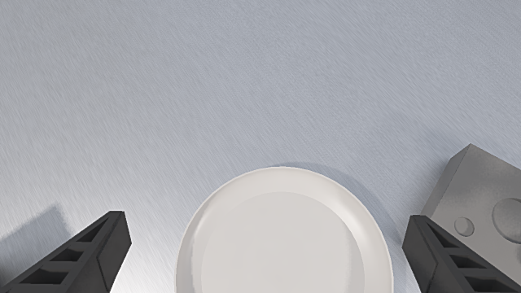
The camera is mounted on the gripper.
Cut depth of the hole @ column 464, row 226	0.3 cm
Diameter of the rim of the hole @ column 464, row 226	1.8 cm
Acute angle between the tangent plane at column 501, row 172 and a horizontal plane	0°
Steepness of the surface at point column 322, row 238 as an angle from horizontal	0°
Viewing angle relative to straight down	21°
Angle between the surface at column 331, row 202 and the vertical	63°
